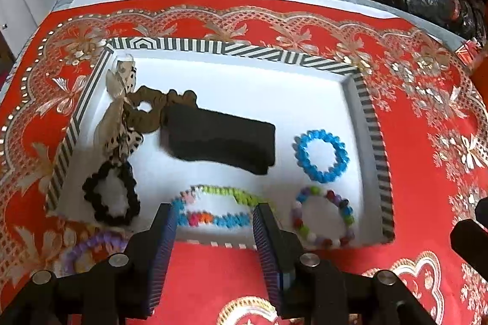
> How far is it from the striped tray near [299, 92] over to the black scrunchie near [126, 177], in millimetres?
227 millimetres
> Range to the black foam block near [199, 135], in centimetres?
23.7 centimetres
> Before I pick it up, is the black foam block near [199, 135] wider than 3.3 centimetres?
yep
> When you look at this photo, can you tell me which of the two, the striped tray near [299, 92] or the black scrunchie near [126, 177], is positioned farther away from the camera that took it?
the striped tray
